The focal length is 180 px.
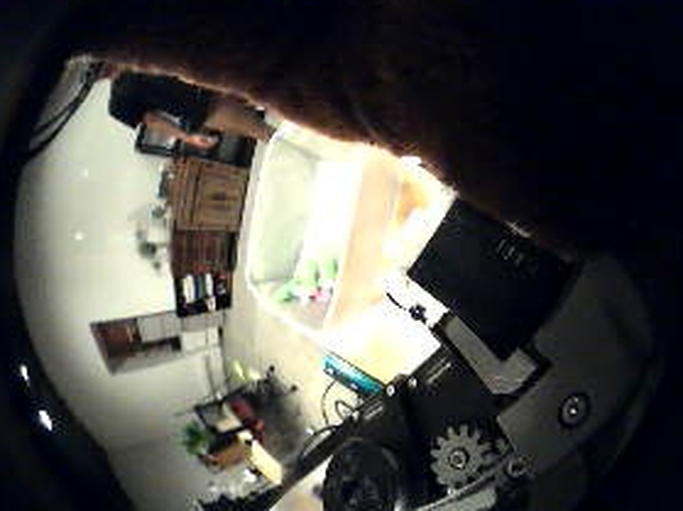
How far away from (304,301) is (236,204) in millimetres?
2137

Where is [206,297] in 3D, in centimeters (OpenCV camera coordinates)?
(-178.3, 55.4, 208.7)

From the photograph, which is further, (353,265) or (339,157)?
(339,157)

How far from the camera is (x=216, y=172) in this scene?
5.536 feet

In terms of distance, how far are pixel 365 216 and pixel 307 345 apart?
165.2cm

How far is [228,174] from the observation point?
181.0 centimetres

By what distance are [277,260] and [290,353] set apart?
1.698 m

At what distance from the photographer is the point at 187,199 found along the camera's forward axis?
1517mm

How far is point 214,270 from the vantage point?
2.070 meters

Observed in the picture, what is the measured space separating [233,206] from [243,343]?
1.901 m

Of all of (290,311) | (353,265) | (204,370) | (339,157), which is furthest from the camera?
(204,370)

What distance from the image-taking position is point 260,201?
1.144ft

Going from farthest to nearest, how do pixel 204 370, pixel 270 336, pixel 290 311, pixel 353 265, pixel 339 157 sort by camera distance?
1. pixel 204 370
2. pixel 270 336
3. pixel 339 157
4. pixel 290 311
5. pixel 353 265

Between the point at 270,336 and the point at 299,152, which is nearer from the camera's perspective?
the point at 299,152

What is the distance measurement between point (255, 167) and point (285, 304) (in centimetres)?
216.3

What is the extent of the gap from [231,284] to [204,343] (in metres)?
1.306

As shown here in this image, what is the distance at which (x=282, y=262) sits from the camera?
17.38 inches

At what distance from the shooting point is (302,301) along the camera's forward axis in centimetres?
36.8

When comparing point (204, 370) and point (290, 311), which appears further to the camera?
point (204, 370)

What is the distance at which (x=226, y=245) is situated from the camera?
7.028ft

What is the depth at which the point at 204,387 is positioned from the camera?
2.483 m

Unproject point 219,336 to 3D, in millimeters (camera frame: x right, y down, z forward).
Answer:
(-2149, 1423, 2723)

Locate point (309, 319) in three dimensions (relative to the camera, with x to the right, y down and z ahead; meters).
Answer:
(-0.055, 0.109, 0.306)
